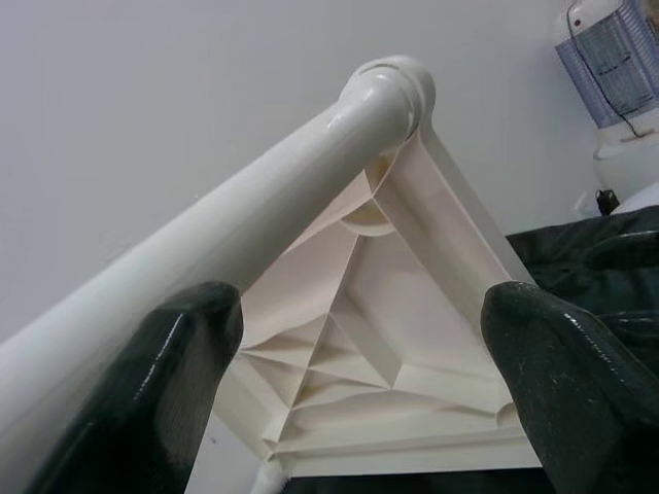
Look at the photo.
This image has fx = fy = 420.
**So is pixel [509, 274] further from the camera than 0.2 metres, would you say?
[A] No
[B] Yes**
B

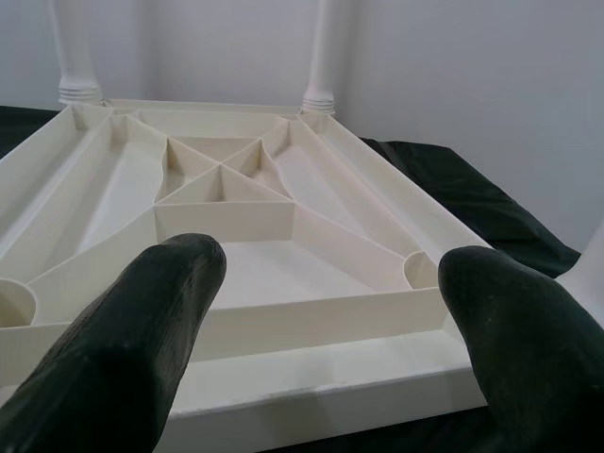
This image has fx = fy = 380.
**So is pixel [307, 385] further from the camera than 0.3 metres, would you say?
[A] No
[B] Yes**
A

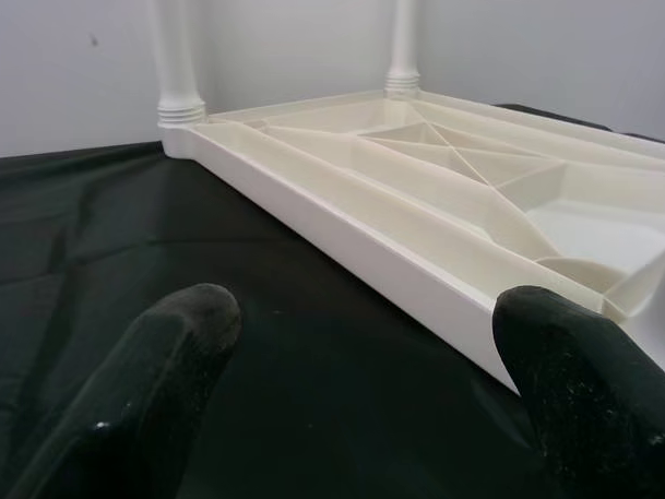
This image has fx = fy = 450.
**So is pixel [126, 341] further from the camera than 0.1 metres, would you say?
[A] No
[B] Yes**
A

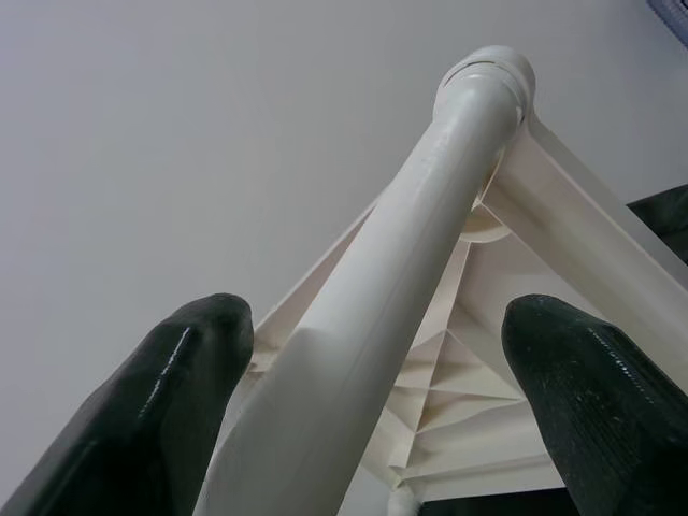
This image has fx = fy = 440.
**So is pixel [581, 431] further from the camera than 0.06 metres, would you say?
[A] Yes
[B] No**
A

